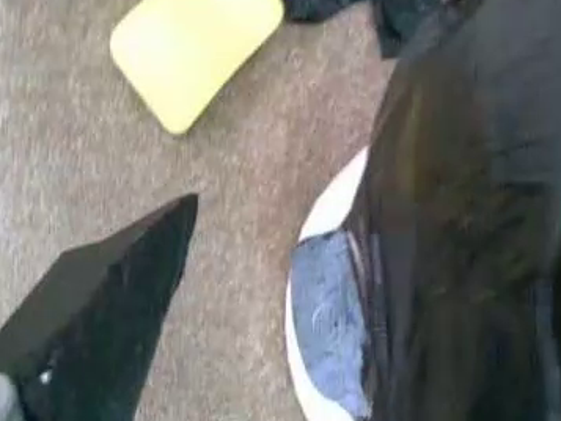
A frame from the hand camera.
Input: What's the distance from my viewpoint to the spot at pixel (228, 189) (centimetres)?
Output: The depth is 39.3 centimetres.
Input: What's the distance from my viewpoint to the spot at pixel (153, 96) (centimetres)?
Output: The depth is 36.6 centimetres.
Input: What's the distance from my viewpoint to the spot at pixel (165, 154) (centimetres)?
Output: The depth is 38.4 centimetres.
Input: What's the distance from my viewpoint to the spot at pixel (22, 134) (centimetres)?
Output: The depth is 36.2 centimetres.
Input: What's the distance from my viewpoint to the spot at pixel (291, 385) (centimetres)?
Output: The depth is 39.0 centimetres.
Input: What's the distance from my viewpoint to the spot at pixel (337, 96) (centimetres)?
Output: The depth is 42.4 centimetres.
